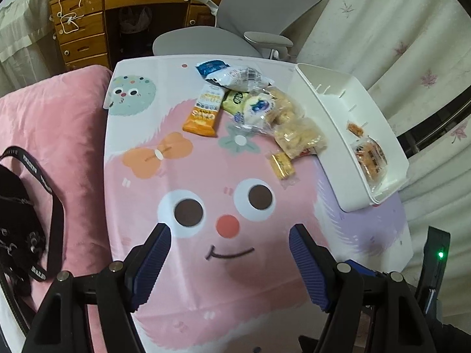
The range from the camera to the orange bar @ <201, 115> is 31.8 cm.
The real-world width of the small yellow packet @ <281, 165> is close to 3.4 cm.
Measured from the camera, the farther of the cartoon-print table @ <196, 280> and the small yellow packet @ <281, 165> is the small yellow packet.
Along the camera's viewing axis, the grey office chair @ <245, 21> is 71.0 cm out.
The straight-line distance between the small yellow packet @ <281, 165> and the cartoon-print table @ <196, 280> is 21.7 cm.
